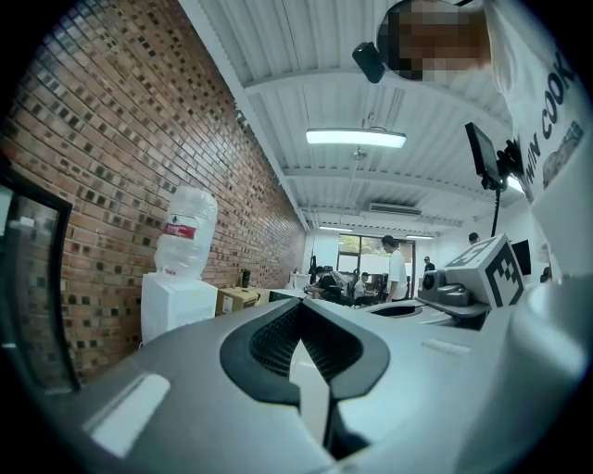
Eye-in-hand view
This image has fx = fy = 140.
What distance is there between point (325, 281) and the dispenser at pixel (176, 306)?
They're about 2.64 meters apart.
What distance is there between point (302, 280) and point (271, 111)?
They're about 3.89 meters apart.
What distance is there between point (247, 126) and point (239, 199)?
They're about 0.86 meters apart.
What distance is there between point (313, 290) and point (357, 220)?
They're about 2.71 meters apart.
